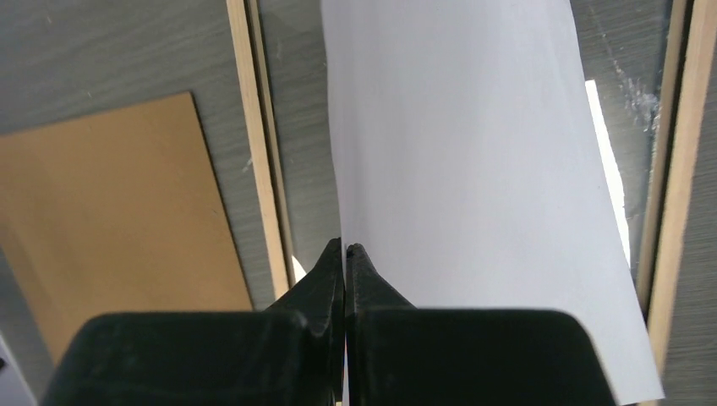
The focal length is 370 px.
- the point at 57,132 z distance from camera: 37.1 cm
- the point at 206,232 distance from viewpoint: 36.9 cm
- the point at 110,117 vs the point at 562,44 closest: the point at 562,44
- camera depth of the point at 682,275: 29.6 cm
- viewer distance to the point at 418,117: 28.1 cm
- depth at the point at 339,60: 28.8 cm
